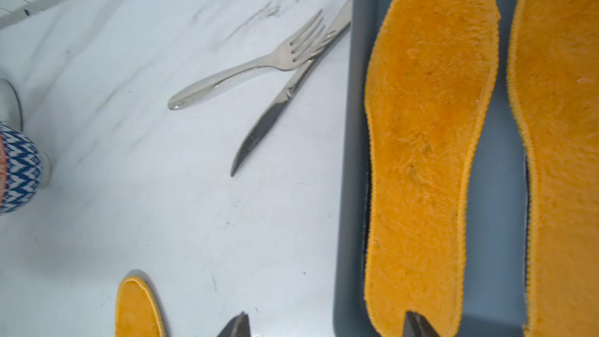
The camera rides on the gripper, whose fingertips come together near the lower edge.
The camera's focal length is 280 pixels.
TCP correction for the knife at (267, 120):
Left: 2.3 inches, up: 0.4 inches.
Hand cam up/down from the gripper axis for the fork:
Up.
jaw tip to the patterned bowl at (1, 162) distance:
17.4 inches.
the fork left/right from fingers:
Left: 1.3 inches.
